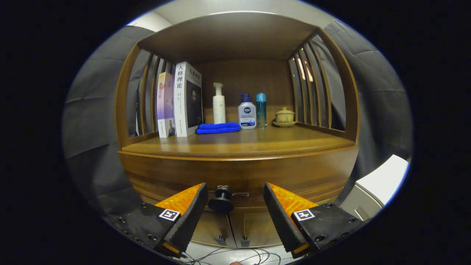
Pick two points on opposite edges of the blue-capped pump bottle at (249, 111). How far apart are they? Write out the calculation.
Actual size ≈ 6.1 cm
Endpoints: (238, 112), (256, 111)
Size in the image = sqrt((256 - 238)^2 + (112 - 111)^2) = 18 px
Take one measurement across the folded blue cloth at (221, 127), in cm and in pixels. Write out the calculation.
Actual size ≈ 13.6 cm
Endpoints: (196, 129), (241, 127)
Size in the image = sqrt((241 - 196)^2 + (129 - 127)^2) = 45 px
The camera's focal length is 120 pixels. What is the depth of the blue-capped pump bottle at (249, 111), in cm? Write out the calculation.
Distance = focal length * actual size / size in the image = 120 * 6.1 / 18 = 40.7 cm
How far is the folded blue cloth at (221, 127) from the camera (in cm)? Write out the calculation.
Distance = focal length * actual size / size in the image = 120 * 13.6 / 45 = 36.3 cm
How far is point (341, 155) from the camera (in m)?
0.164
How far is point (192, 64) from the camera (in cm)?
45.8
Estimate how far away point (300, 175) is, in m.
0.174
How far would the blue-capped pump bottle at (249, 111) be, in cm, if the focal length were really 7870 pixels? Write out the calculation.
Distance = focal length * actual size / size in the image = 7870 * 6.1 / 18 = 2667.1 cm
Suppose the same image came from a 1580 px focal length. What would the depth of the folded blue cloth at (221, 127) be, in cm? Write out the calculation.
Distance = focal length * actual size / size in the image = 1580 * 13.6 / 45 = 477.5 cm
